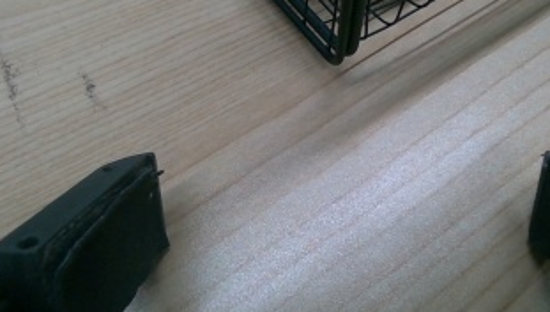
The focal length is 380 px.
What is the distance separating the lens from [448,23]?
12.3 centimetres

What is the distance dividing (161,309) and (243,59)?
75 millimetres

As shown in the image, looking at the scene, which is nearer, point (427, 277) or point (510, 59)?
point (427, 277)

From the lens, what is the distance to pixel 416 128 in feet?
0.352

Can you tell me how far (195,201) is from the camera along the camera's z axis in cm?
10.4

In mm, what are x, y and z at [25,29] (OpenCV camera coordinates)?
(-84, -43, 134)

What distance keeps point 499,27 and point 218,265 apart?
11.5 centimetres

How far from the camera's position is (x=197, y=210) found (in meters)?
0.102

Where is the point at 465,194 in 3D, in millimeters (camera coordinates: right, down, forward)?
(51, 10, 98)

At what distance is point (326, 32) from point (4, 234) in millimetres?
101

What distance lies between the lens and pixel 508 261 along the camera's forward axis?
90 millimetres

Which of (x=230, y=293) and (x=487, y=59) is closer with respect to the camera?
(x=230, y=293)

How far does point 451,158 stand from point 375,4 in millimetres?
59

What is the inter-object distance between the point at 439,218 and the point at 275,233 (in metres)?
0.042

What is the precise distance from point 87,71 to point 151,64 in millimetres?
20

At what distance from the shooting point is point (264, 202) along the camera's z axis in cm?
10.2

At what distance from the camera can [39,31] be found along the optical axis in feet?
0.438

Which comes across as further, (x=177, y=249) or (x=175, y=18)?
(x=175, y=18)

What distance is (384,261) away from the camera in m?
0.093

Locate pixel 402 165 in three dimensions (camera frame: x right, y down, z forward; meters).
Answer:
(0.035, 0.003, 0.103)

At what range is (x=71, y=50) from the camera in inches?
5.07
